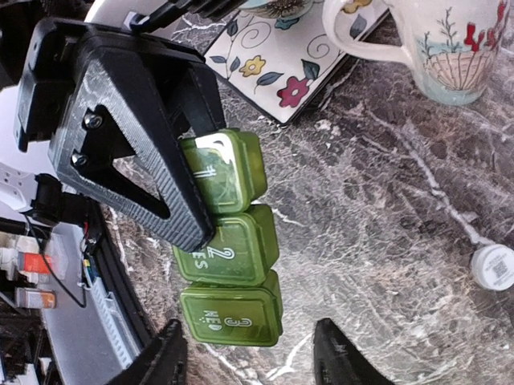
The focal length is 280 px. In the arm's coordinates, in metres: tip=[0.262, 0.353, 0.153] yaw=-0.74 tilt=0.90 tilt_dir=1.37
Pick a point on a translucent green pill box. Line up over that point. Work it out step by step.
Translucent green pill box: pixel (227, 316)
Going straight down, the gripper lands at: (260, 329)
Offset right in the image ≈ -0.012 m
Offset up in the image ≈ 0.004 m
Image right, in the arm's axes = (cos(yaw), sin(yaw)) = (cos(-0.74), sin(-0.74)) = (0.738, -0.674)
Image up, in the arm's axes = (-sin(yaw), cos(yaw)) = (0.674, 0.738)
Move = offset right · image right + offset up · image up = -0.012 · (0.738, -0.674) + 0.004 · (0.674, 0.738) = (-0.006, 0.011) m
Target = tip + move = (0.262, 0.353) + (-0.006, 0.011) = (0.256, 0.364) m
Distance to move = √((-0.006)² + 0.011²) = 0.013 m
Lined up before the move (within 0.02 m)? 0.013 < 0.02, so yes
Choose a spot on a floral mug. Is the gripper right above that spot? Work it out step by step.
Floral mug: pixel (450, 36)
Going straight down, the gripper lands at: (260, 329)
Offset right in the image ≈ 0.110 m
Offset up in the image ≈ 0.138 m
Image right, in the arm's axes = (cos(yaw), sin(yaw)) = (cos(-0.74), sin(-0.74)) = (0.738, -0.674)
Image up, in the arm's axes = (-sin(yaw), cos(yaw)) = (0.674, 0.738)
Move = offset right · image right + offset up · image up = 0.110 · (0.738, -0.674) + 0.138 · (0.674, 0.738) = (0.174, 0.028) m
Target = tip + move = (0.262, 0.353) + (0.174, 0.028) = (0.436, 0.381) m
Distance to move = √(0.174² + 0.028²) = 0.176 m
Lined up (within 0.02 m)? 0.176 ≥ 0.02, so no
